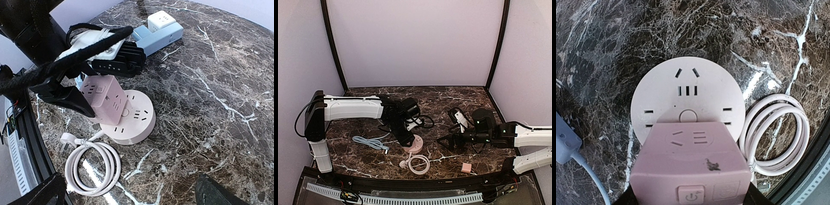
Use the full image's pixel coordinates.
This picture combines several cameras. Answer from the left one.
left or right from the gripper to the blue strip at x=157, y=35 ... right
forward TCP travel left to the cube at x=102, y=98 ... 136 mm
claw alignment to the cube at x=102, y=98 ... 40 mm to the left / 3 mm up
the disc at x=137, y=118 left or right of hand ... right
approach-axis distance from fingertips to the disc at x=137, y=118 ... 160 mm
